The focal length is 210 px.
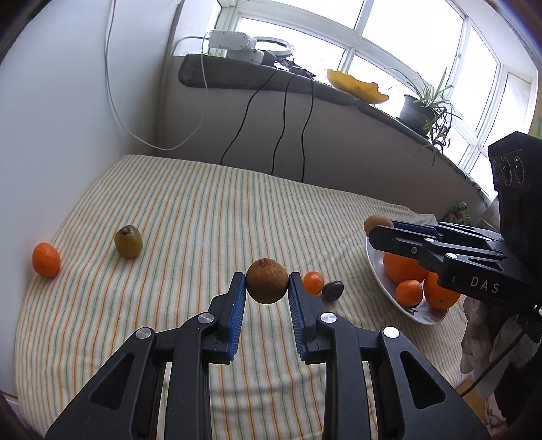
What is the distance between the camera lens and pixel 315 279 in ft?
0.683

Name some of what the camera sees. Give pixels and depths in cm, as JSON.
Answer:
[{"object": "round brown fruit", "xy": [266, 274], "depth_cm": 11.2}, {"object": "potted plant", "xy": [423, 108], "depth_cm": 42.2}, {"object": "yellow dish", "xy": [359, 86], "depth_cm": 40.9}, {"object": "green fruit", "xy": [128, 241], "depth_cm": 17.5}, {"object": "striped cloth", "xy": [203, 210], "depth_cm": 26.6}, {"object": "ledge", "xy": [305, 84], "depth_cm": 40.0}]

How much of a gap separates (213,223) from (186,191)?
0.075 m

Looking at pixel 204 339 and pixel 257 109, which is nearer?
pixel 204 339

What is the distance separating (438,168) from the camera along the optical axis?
22.06 inches

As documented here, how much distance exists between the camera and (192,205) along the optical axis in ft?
0.873

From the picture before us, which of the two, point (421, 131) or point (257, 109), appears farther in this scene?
point (421, 131)

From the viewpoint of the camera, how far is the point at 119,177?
26.5cm

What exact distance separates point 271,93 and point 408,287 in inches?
17.87

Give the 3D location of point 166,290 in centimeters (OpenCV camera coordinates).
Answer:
(-9.6, 6.2, 17.5)

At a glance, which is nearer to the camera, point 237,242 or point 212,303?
point 212,303

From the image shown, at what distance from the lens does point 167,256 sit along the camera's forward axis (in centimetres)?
20.1

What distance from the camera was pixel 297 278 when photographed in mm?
114

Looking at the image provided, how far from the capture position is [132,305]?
15.0 cm

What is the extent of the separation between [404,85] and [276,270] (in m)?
1.609

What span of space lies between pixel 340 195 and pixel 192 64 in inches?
17.42

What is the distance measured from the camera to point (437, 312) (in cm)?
19.8

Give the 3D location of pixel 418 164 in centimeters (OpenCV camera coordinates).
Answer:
(51.3, -20.7, 55.3)
